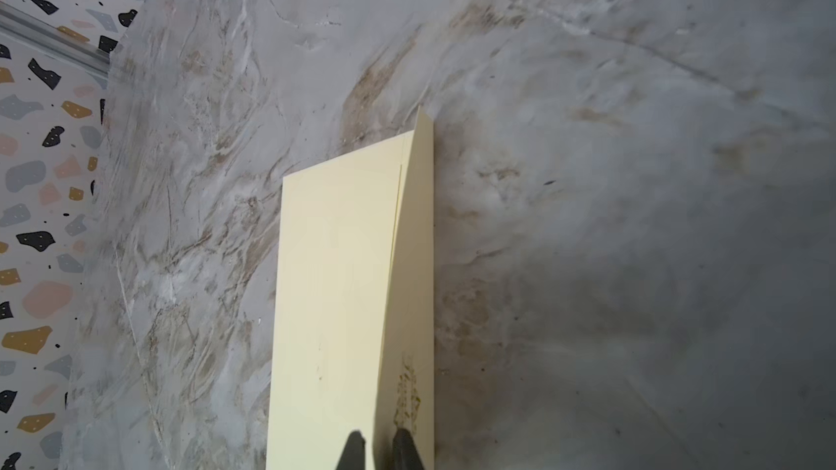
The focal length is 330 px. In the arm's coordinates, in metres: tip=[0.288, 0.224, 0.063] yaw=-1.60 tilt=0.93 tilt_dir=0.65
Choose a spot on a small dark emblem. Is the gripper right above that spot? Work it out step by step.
Small dark emblem: at (407, 395)
Going straight down, the gripper lands at: (453, 415)
Offset right in the image ≈ -0.001 m
Offset up in the image ≈ 0.011 m
Image right, in the arm's axes = (cos(yaw), sin(yaw)) = (cos(-1.60), sin(-1.60)) = (-0.029, -1.000)
Image up, in the arm's axes = (-sin(yaw), cos(yaw)) = (1.000, -0.029)
Move = offset right * image right + offset up * image up = -0.001 * (-0.029, -1.000) + 0.011 * (1.000, -0.029) = (0.011, 0.001) m
Target = tip + move = (0.288, 0.224) + (0.011, 0.001) = (0.299, 0.225) m
Length of the move = sqrt(0.011^2 + 0.001^2) = 0.011 m
Lined up (within 0.02 m)? 0.011 < 0.02, so yes
